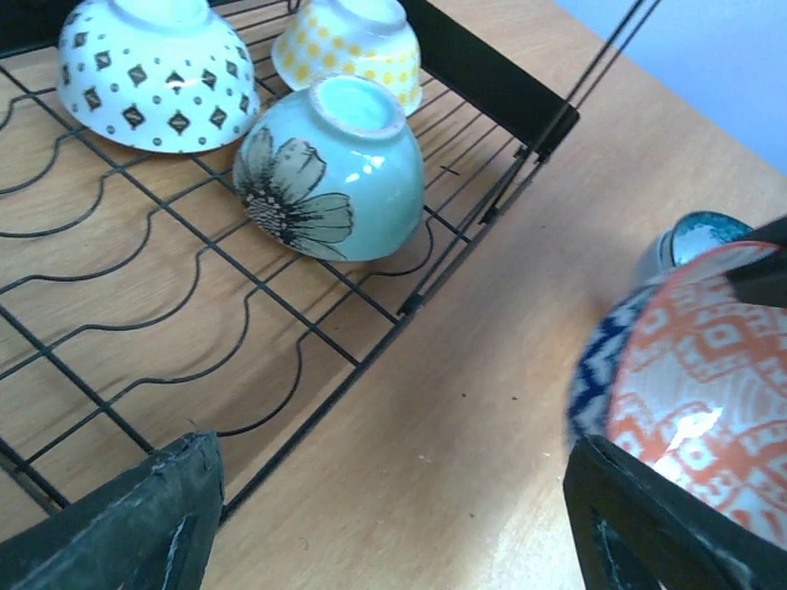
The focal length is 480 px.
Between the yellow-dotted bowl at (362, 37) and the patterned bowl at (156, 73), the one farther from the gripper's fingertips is the yellow-dotted bowl.
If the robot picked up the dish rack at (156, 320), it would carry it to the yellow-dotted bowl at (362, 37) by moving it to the right in the frame.
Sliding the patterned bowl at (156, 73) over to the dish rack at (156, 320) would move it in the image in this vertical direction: down.
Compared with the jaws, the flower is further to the left in the image.
